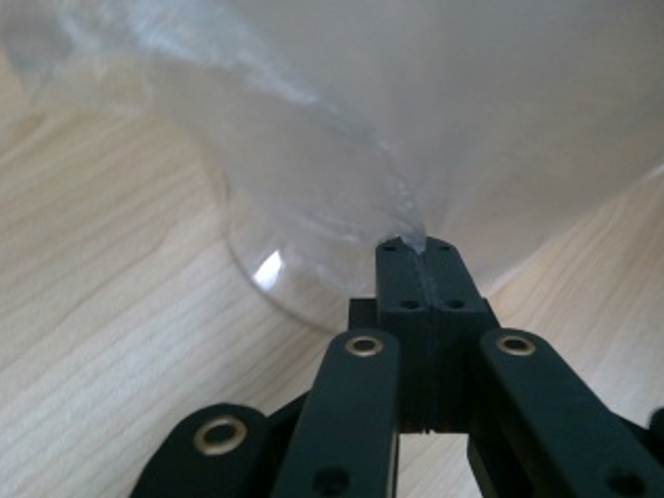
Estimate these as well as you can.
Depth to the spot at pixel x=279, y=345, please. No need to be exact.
0.18 m
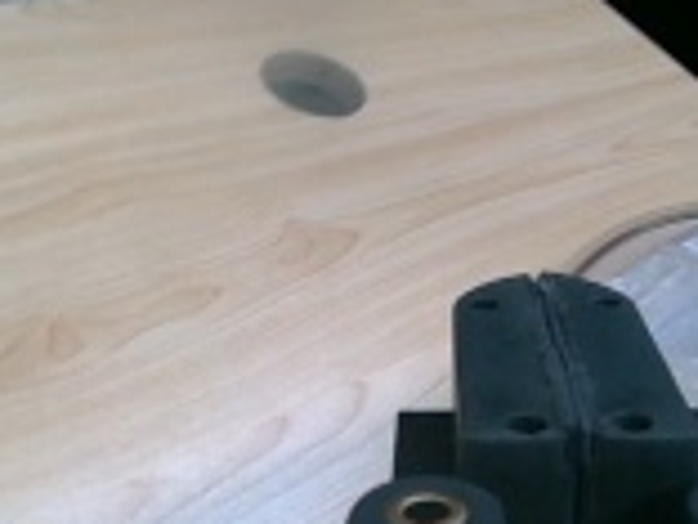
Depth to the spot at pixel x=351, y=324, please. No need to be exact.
0.36 m
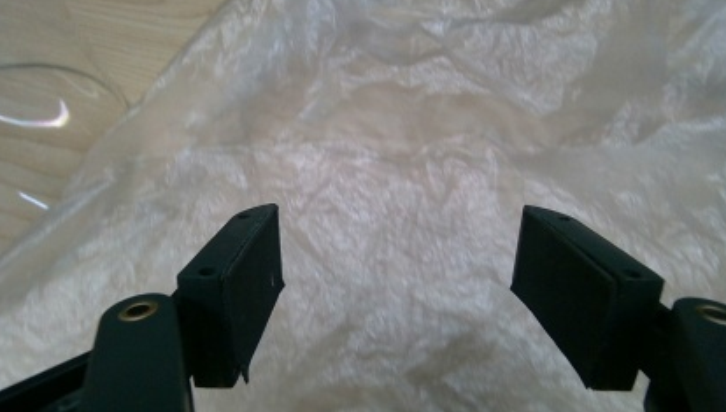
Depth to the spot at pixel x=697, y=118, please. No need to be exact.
0.17 m
